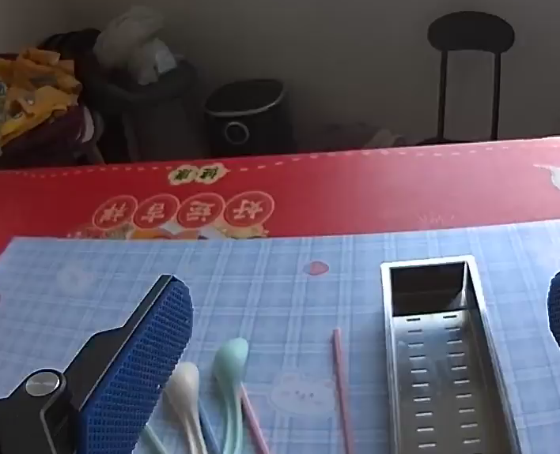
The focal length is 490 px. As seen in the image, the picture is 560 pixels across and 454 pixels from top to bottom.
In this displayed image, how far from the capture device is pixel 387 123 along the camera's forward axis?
4.799 ft

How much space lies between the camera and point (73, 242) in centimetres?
68.7

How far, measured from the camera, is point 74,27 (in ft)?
4.645

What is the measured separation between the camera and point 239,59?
1.410 meters

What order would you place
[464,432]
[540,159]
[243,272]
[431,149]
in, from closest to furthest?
[464,432], [243,272], [540,159], [431,149]

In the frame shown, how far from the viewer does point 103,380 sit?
8.7cm

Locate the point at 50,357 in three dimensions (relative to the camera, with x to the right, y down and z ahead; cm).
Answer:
(-27.1, 15.8, 51.5)

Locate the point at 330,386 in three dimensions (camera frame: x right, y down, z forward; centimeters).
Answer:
(4.2, 15.0, 44.0)

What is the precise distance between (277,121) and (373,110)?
323mm

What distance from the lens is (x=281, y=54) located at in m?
1.382

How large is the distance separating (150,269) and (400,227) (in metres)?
0.322

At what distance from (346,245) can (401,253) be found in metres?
0.070

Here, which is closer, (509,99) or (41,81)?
(41,81)

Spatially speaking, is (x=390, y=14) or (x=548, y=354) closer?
(x=548, y=354)

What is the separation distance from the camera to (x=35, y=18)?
1262mm

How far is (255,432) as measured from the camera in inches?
16.14

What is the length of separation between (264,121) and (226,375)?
94.6cm

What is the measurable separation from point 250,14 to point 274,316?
3.517ft

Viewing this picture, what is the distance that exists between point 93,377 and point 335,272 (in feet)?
1.587

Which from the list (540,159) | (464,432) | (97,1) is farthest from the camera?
(97,1)

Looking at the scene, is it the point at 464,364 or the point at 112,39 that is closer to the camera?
the point at 464,364

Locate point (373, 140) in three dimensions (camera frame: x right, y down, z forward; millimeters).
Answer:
(284, -264, 1452)

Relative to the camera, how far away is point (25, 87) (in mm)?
1096
